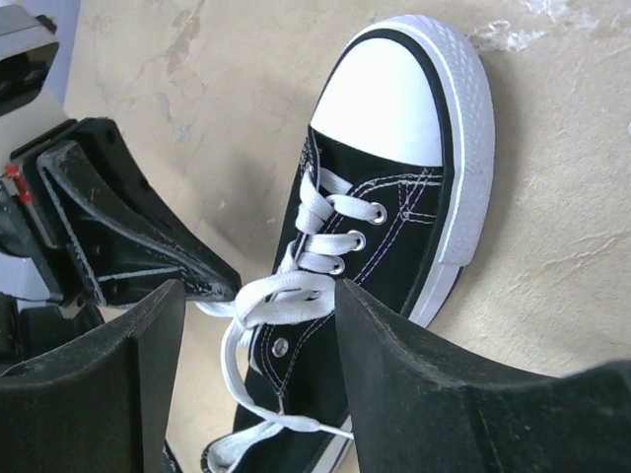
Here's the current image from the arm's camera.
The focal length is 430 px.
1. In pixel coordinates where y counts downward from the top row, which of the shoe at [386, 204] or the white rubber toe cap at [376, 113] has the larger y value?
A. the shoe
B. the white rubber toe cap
A. the shoe
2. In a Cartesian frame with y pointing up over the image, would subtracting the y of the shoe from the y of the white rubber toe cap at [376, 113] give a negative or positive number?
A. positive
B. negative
A. positive
